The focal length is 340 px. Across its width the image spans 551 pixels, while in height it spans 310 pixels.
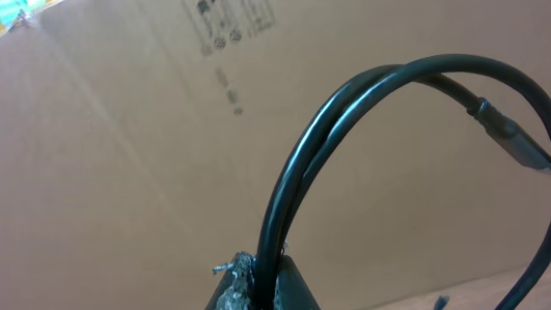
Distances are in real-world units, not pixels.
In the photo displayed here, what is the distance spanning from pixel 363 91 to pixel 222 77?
407 mm

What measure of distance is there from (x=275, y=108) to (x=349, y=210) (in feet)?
0.771

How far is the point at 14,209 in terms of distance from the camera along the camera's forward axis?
57.9 centimetres

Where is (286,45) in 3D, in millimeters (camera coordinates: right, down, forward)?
(15, -150, 455)

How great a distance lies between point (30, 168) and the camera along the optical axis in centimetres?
54.1

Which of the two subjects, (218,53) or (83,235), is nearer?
(218,53)

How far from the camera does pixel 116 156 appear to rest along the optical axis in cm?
53.3

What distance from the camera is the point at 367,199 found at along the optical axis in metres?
0.589

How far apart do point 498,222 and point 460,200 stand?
9.9cm

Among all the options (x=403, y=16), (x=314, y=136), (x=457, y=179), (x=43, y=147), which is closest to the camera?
(x=314, y=136)

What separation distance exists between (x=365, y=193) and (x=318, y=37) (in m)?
0.277

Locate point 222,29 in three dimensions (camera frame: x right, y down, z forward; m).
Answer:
(-0.070, -0.167, 0.443)

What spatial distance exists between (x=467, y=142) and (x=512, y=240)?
0.841ft

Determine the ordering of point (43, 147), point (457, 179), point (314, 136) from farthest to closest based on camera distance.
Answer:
1. point (457, 179)
2. point (43, 147)
3. point (314, 136)

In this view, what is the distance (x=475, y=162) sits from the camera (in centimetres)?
55.7

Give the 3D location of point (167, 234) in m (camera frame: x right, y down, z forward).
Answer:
(-0.197, 0.146, 0.614)

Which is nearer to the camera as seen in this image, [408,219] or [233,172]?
[233,172]

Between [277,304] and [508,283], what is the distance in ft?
2.514

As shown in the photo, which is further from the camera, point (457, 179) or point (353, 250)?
point (353, 250)

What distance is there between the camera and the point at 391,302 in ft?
2.355

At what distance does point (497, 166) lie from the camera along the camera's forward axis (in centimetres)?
56.1

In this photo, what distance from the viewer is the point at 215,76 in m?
0.474

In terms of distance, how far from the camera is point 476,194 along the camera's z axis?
0.590m
